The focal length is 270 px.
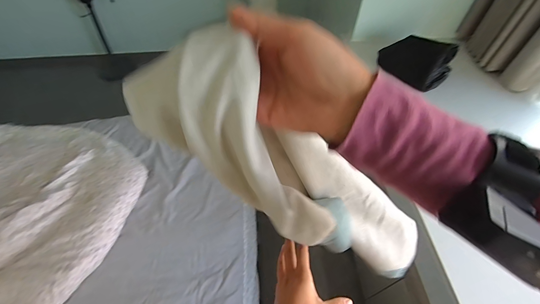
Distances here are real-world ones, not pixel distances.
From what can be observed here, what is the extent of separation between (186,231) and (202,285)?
0.177 meters

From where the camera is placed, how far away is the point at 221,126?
0.196 m

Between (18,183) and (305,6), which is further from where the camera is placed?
(305,6)

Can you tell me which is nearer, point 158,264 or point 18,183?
point 158,264

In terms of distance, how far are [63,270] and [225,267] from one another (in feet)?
1.482

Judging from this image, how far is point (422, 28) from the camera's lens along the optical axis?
134.8 centimetres

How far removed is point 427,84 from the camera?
0.951 meters

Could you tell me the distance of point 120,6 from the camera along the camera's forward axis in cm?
193.4

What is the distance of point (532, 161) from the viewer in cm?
17.4

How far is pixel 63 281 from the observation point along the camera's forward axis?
2.452 ft

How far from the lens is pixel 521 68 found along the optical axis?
996 millimetres

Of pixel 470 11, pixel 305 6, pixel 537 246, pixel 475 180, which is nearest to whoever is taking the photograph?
pixel 537 246

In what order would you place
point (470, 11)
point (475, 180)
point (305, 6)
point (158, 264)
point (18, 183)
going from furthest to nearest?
point (305, 6)
point (470, 11)
point (18, 183)
point (158, 264)
point (475, 180)

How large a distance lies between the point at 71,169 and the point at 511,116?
5.540 ft

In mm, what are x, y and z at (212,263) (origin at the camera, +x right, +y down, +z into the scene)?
(-183, 353, 844)

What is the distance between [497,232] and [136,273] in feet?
2.960

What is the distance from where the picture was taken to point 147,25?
206.2 centimetres

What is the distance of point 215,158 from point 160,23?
2.282 metres

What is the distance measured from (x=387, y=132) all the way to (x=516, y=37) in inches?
46.36

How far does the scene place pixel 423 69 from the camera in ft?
3.286

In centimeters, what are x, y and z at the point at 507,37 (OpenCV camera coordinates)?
(86.5, -41.8, 97.1)

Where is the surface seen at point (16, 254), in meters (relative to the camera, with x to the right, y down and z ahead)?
(-0.747, 0.302, 0.783)
